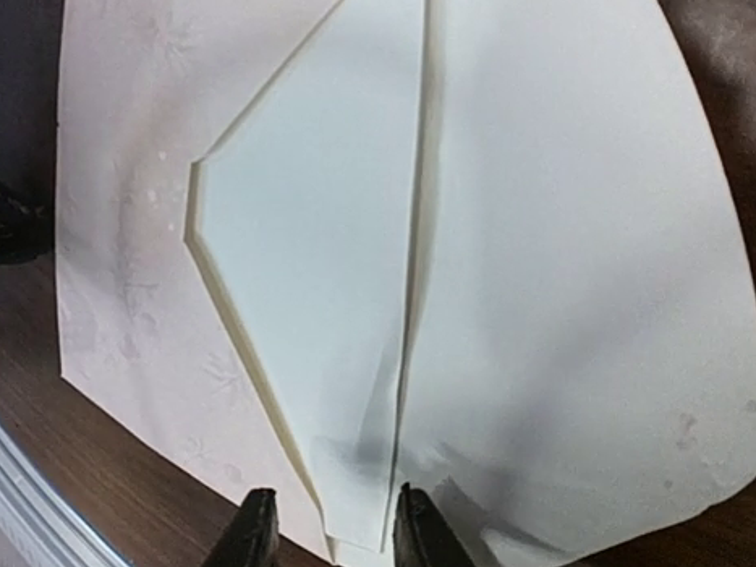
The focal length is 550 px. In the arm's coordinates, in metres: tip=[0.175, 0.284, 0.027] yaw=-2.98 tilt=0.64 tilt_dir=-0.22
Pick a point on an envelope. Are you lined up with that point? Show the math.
Envelope: at (395, 217)
Going straight down, the gripper lands at: (378, 476)
Error right in the picture: about 0.003 m
Error up in the picture: about 0.054 m
Picture right, in the arm's axes = (cos(yaw), sin(yaw)) = (cos(-2.98), sin(-2.98)) = (-0.987, -0.161)
Picture up, in the arm's axes = (-sin(yaw), cos(yaw)) = (0.161, -0.987)
Move = error right * picture right + error up * picture up = 0.003 * (-0.987, -0.161) + 0.054 * (0.161, -0.987) = (0.006, -0.054) m
Target = tip + move = (0.175, 0.284) + (0.006, -0.054) = (0.181, 0.230) m
Length of the move = sqrt(0.006^2 + (-0.054)^2) = 0.054 m
Lined up (within 0.02 m)? 0.054 >= 0.02, so no
